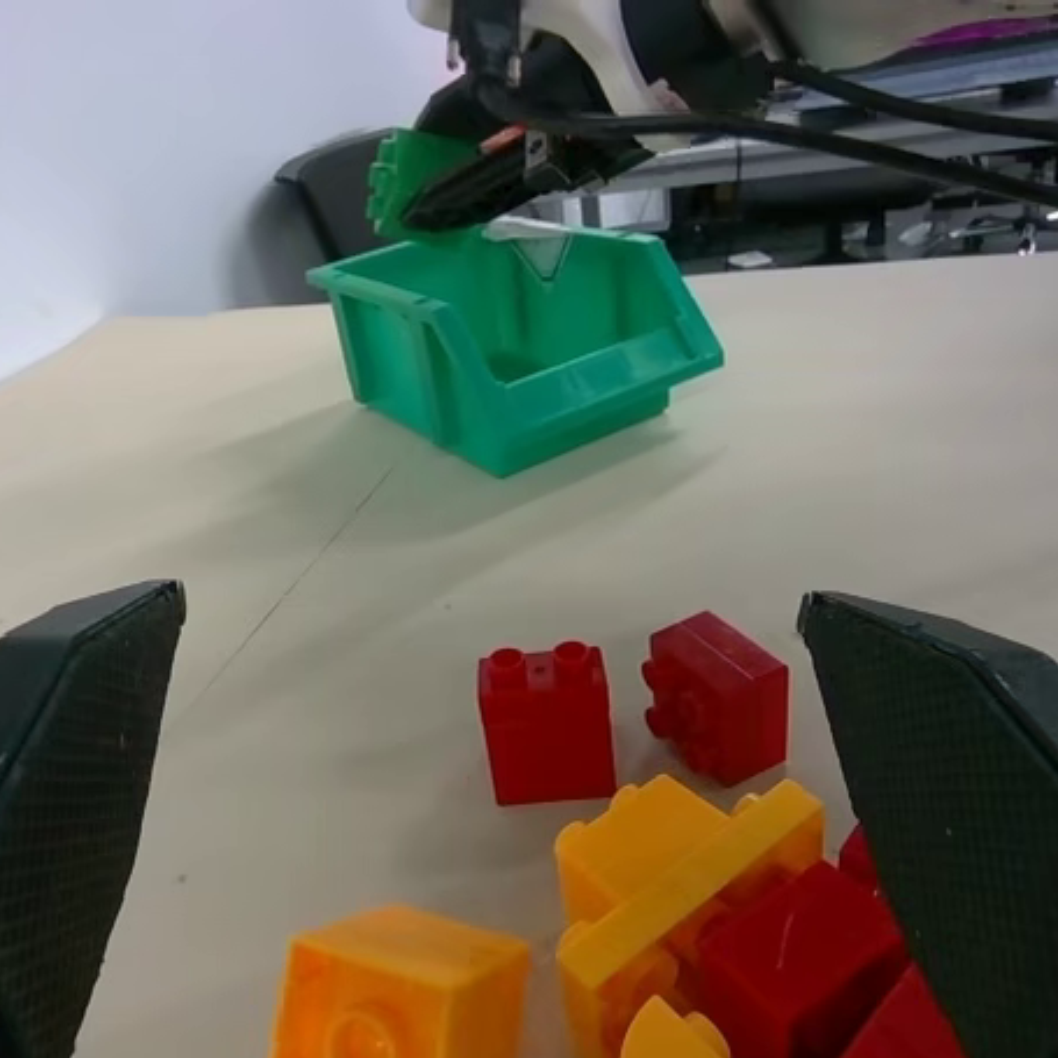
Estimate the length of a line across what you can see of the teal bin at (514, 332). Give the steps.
True size ≈ 18.7 cm
Edges: (353, 394), (677, 271)
Size in the image = √((677 - 353)² + (394 - 271)²) = 347 px
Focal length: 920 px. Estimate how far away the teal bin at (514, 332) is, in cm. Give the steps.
Distance from the camera = focal length × true size / size in the image = 920 × 18.7 / 347 = 49.6 cm
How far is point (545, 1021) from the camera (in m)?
0.19
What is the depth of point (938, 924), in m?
0.08
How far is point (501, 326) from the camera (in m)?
0.53
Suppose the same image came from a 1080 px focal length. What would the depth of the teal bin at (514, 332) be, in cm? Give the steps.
Distance from the camera = focal length × true size / size in the image = 1080 × 18.7 / 347 = 58.2 cm
